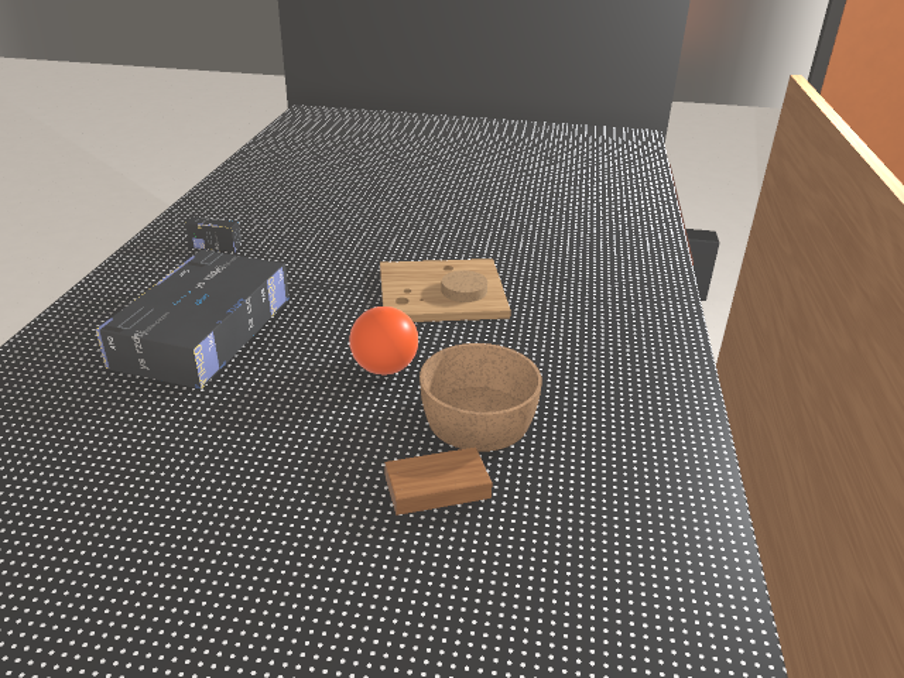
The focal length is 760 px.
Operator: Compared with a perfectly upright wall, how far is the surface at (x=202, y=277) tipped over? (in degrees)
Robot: 90 deg.
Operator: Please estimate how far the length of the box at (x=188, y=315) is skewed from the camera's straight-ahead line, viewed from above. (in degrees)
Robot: 16 deg.
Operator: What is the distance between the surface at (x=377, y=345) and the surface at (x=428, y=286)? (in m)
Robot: 0.192m.
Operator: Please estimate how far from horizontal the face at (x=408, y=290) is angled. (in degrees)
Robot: 1 deg.
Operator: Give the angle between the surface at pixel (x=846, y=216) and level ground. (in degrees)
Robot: 90 deg.
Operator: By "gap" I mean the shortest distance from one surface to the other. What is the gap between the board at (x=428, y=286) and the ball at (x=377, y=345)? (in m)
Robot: 0.057m.
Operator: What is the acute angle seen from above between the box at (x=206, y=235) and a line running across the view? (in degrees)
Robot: 10 deg.
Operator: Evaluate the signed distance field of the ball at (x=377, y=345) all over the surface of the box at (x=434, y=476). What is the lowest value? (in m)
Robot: 0.121m.
